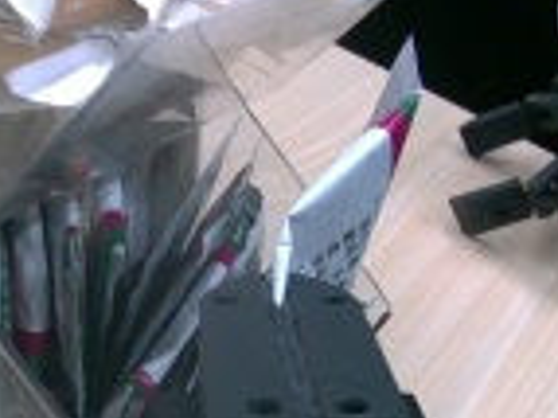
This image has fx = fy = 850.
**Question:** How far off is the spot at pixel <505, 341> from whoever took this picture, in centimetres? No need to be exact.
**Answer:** About 42 centimetres.

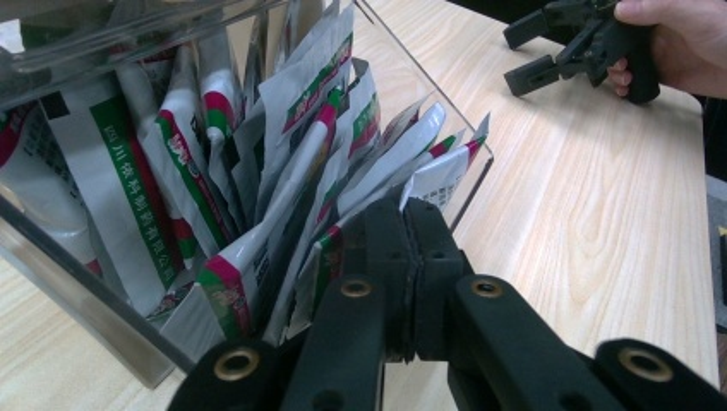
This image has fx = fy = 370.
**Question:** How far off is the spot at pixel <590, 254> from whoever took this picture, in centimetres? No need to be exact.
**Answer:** About 23 centimetres.

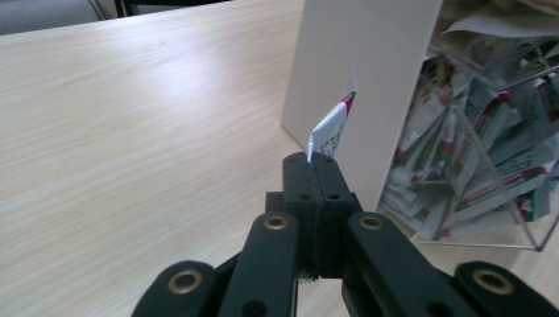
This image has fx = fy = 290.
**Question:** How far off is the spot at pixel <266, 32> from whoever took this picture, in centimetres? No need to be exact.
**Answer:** About 39 centimetres.

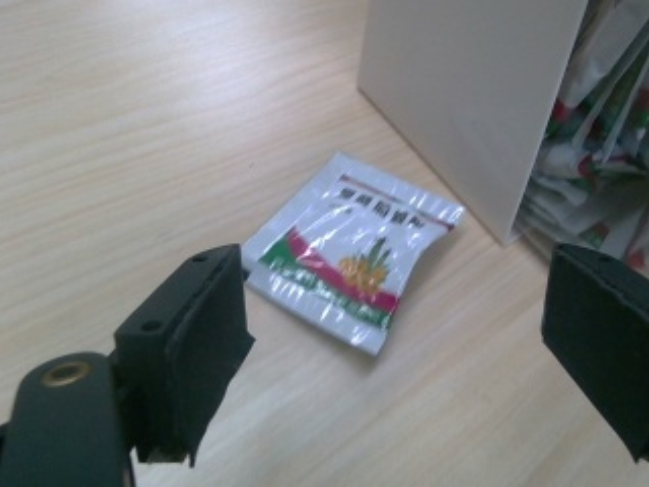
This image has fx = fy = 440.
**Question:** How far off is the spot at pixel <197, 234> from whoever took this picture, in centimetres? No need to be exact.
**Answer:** About 19 centimetres.

